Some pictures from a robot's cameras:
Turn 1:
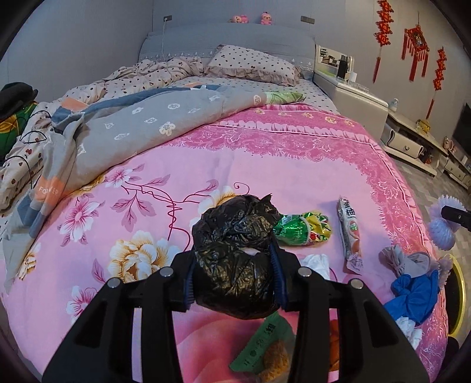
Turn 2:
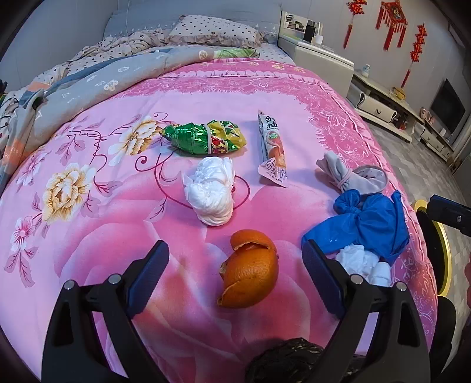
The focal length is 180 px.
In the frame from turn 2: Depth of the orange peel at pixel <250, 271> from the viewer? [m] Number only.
0.110
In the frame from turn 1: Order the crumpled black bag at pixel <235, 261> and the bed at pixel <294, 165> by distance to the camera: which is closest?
crumpled black bag
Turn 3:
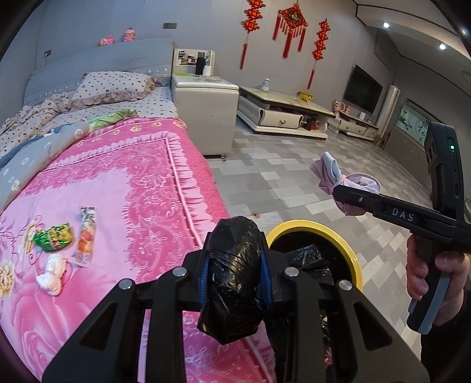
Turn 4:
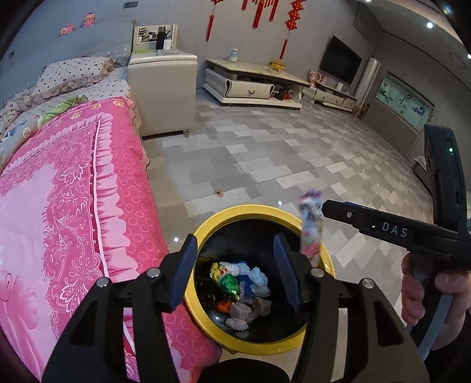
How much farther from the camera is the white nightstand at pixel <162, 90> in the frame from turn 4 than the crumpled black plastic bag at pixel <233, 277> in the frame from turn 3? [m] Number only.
0.878
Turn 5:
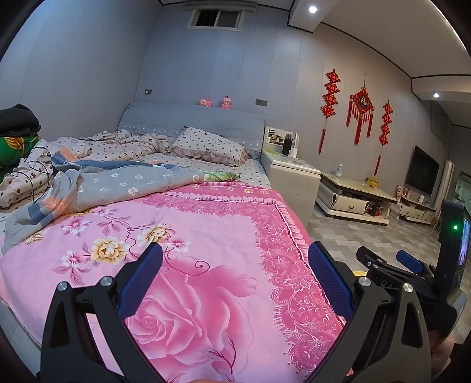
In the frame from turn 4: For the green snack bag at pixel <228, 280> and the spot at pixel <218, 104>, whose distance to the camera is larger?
spot at pixel <218, 104>
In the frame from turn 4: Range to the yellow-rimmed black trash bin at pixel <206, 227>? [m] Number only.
0.295
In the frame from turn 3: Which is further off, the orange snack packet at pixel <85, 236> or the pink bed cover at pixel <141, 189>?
pink bed cover
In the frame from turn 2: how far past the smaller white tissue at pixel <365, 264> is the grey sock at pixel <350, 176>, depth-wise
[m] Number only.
0.068
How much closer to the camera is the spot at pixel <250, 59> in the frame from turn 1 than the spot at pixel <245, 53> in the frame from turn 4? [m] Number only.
0.767
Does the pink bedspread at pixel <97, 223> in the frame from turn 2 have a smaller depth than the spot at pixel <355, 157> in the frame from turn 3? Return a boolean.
true
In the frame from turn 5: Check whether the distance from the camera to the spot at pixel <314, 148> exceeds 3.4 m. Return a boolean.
false
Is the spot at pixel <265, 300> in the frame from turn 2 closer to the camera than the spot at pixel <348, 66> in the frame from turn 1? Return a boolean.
true
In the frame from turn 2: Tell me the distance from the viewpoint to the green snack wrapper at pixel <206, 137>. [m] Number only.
0.209
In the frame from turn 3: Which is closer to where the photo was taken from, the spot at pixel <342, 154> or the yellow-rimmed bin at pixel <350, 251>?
yellow-rimmed bin at pixel <350, 251>
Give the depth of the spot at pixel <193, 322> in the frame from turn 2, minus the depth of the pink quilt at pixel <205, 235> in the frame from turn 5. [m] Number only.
-0.411
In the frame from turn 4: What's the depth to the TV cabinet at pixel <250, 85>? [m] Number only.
1.742
